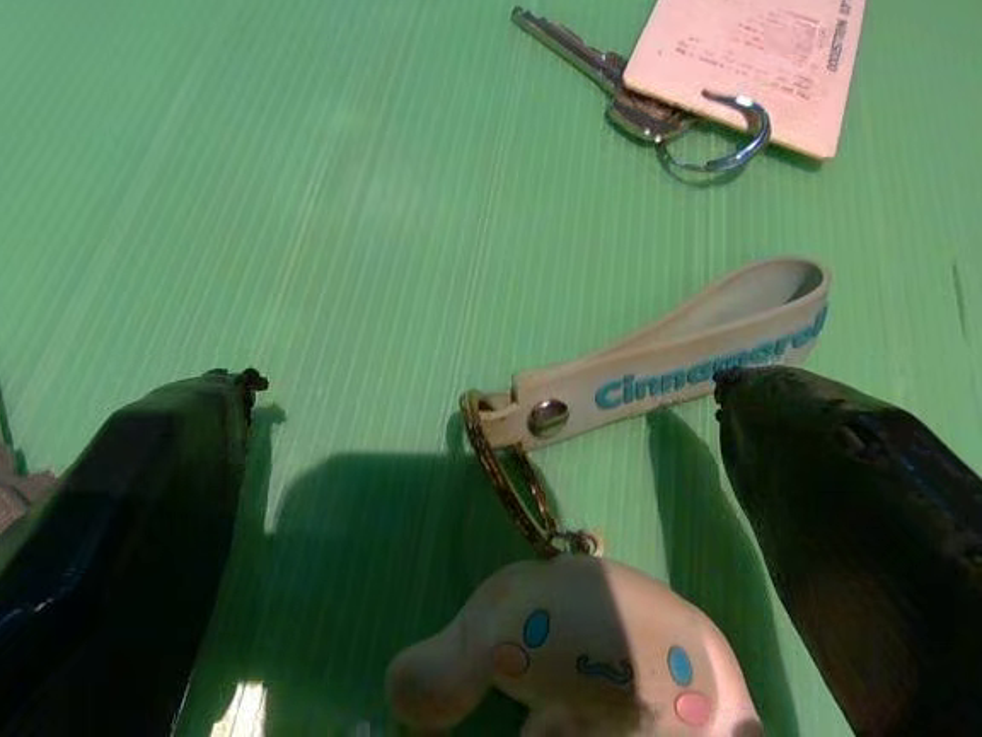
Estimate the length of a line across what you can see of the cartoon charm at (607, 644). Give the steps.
Actual size ≈ 4.1 cm
Opposite edges: (411, 644), (728, 644)
Apparent size = 728 − 411 = 317 px
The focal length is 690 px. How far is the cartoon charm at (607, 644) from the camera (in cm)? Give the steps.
Depth = focal length × actual size / apparent size = 690 × 4.1 / 317 = 8.9 cm
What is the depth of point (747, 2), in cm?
16.3
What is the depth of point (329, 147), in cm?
14.2
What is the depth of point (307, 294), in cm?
12.6
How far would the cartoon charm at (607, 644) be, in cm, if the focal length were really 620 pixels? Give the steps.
Depth = focal length × actual size / apparent size = 620 × 4.1 / 317 = 8.0 cm
